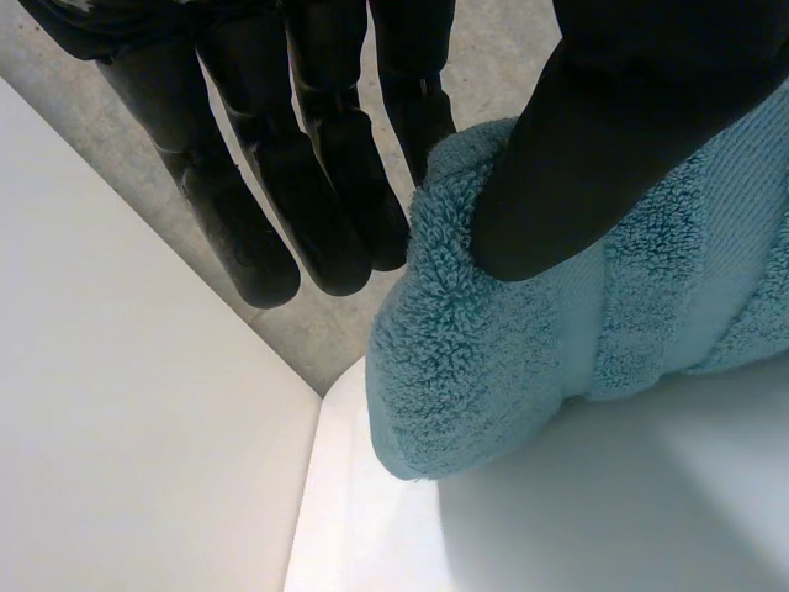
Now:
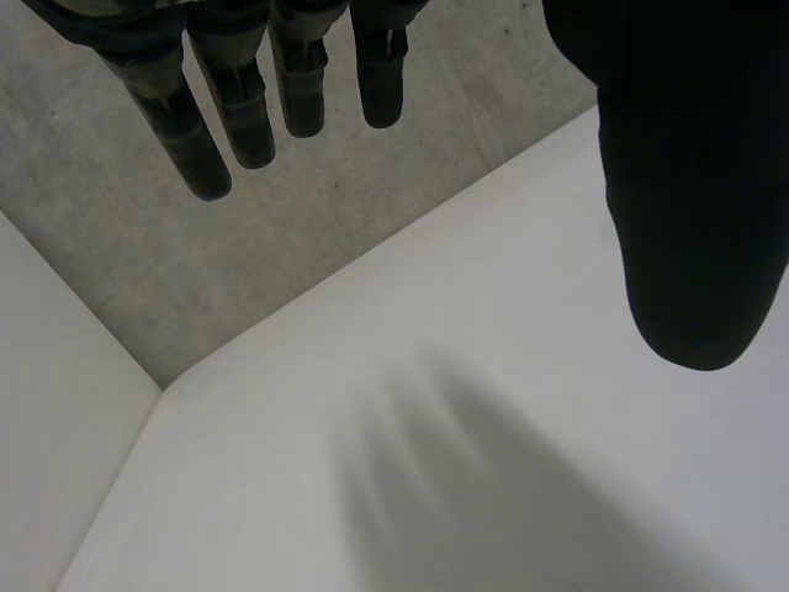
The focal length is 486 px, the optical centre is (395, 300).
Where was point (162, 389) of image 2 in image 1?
[321, 396]
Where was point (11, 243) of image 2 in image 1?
[174, 268]
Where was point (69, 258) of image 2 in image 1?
[222, 276]
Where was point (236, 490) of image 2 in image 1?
[460, 499]
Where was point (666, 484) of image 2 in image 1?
out of view
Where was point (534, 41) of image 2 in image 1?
out of view
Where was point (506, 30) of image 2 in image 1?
out of view
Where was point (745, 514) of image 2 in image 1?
out of view
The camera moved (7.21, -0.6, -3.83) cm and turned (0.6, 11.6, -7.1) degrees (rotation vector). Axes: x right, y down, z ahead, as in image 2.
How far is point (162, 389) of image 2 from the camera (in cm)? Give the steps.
In image 1: (321, 396)
Lens distortion: small
With the camera's turn undone = (321, 396) rotated by (-0.6, -11.6, 7.1) degrees = (203, 390)
Shift in x = 203 - 162 = 41 px
Pixels from centre = 203 - 395 = -192 px
Depth = (focal length · move right - pixels from centre · move ahead) / shift = (486 · 7.21 - (-192) · (-3.83)) / 41 = (3504.06 - 735.36) / 41 = 2768.7 / 41 = 67.5 cm
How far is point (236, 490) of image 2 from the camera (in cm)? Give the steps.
In image 1: (460, 499)
Lens distortion: small
With the camera's turn undone = (460, 499) rotated by (-0.6, -11.6, 7.1) degrees = (336, 505)
Shift in x = 336 - 236 = 100 px
Pixels from centre = 336 - 395 = -59 px
Depth = (focal length · move right - pixels from centre · move ahead) / shift = (486 · 7.21 - (-59) · (-3.83)) / 100 = (3504.06 - 225.97) / 100 = 3278.09 / 100 = 32.8 cm
